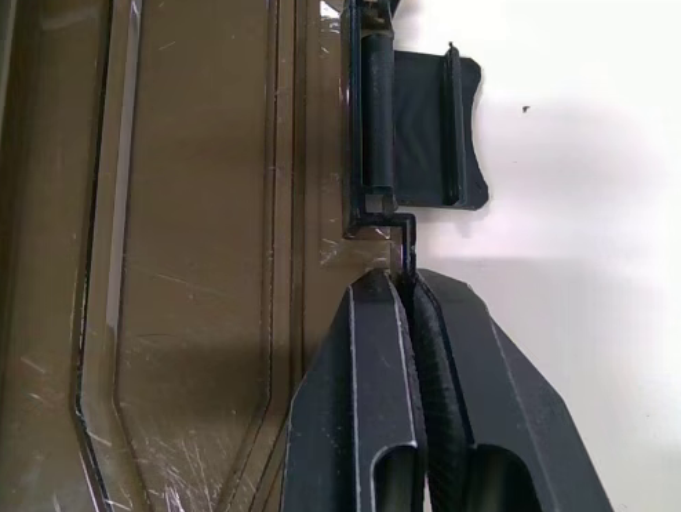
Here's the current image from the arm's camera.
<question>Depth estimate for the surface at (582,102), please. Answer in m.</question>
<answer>I'd estimate 0.133 metres.</answer>
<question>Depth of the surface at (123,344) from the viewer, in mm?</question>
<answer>I'd say 98 millimetres.</answer>
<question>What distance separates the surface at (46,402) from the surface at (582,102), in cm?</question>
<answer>I get 13.4 centimetres.</answer>
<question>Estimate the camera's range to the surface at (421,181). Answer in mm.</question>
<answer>Close to 122 millimetres.</answer>
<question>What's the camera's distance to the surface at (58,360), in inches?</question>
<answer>I'd estimate 3.8 inches.</answer>
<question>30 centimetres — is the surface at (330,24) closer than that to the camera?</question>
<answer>Yes</answer>
